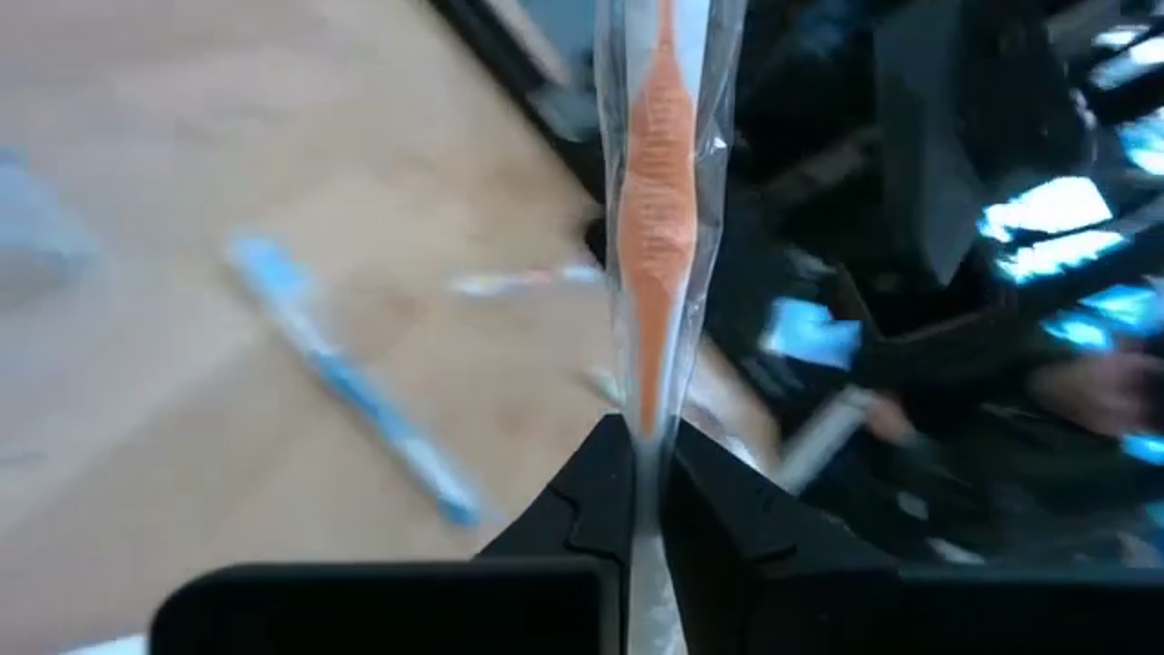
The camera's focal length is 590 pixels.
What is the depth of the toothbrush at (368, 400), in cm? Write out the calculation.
Actual span ≈ 18.7 cm
Endpoints: (246, 239), (463, 524)
Span in pixels = √((463 - 246)² + (524 - 239)²) = 358 px
Distance = focal length × actual span / span in pixels = 590 × 18.7 / 358 = 30.8 cm
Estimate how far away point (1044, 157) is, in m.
0.14
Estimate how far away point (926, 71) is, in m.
0.13
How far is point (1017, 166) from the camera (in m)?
0.14
